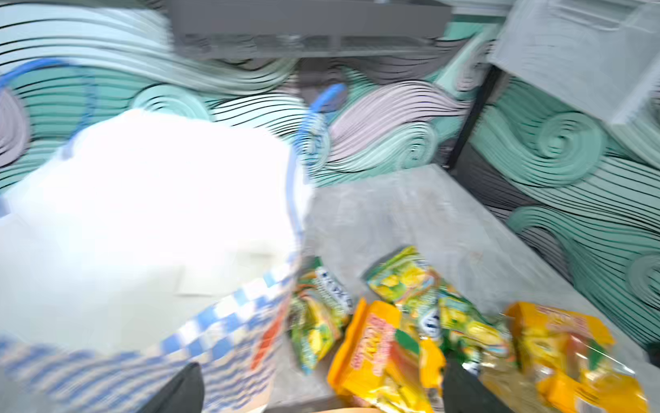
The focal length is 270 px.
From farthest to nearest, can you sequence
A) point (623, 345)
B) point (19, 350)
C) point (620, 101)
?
1. point (623, 345)
2. point (620, 101)
3. point (19, 350)

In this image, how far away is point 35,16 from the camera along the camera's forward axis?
1.155ft

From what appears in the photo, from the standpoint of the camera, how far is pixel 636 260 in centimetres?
54.7

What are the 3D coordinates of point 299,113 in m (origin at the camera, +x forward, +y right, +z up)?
(0.596, -0.067, 0.187)

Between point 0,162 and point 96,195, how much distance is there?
328mm

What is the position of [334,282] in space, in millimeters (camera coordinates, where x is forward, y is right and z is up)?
(486, 6, -128)

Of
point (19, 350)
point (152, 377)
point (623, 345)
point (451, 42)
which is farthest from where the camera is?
point (451, 42)

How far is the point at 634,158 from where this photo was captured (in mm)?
529

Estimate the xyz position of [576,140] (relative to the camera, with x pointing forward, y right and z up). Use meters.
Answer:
(0.601, 0.526, 0.131)

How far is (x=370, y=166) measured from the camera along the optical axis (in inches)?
30.72

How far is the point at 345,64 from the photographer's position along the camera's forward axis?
570mm

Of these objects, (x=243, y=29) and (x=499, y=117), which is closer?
(x=243, y=29)

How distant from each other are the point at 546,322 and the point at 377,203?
0.387 metres

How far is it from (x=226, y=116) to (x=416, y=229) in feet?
1.556

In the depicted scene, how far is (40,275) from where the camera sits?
255 mm

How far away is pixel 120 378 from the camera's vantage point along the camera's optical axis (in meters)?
0.189

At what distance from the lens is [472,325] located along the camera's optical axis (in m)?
0.437

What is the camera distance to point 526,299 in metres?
0.544

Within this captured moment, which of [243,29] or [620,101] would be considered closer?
[243,29]

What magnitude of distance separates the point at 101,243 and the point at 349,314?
1.147ft

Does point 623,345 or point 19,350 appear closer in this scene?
point 19,350

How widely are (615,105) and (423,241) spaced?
377 millimetres

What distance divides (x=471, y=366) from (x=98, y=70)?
686 millimetres
